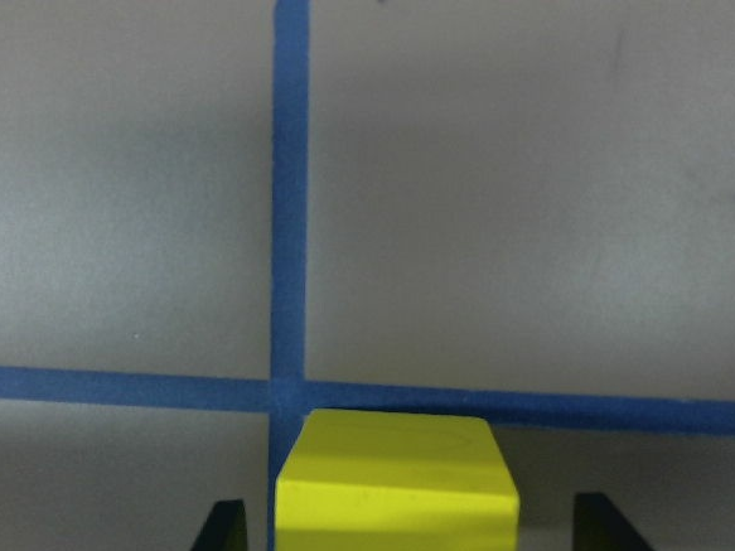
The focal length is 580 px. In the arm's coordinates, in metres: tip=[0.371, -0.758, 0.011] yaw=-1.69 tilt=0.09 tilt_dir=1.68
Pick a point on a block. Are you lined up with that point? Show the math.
Block: at (395, 504)
Where the gripper would land: (407, 497)
Error right in the picture ≈ -0.002 m
Error up in the picture ≈ 0.023 m
Picture right, in the arm's axes = (cos(yaw), sin(yaw)) = (cos(-1.69), sin(-1.69)) = (-0.119, -0.993)
Picture up, in the arm's axes = (-sin(yaw), cos(yaw)) = (0.993, -0.119)
Move = error right × picture right + error up × picture up = -0.002 × (-0.119, -0.993) + 0.023 × (0.993, -0.119) = (0.023, -0.001) m
New position = tip + move = (0.371, -0.758) + (0.023, -0.001) = (0.394, -0.759) m
Distance to move = √(0.023² + (-0.001)²) = 0.023 m
Lined up (within 0.02 m)? 0.023 ≥ 0.02, so no
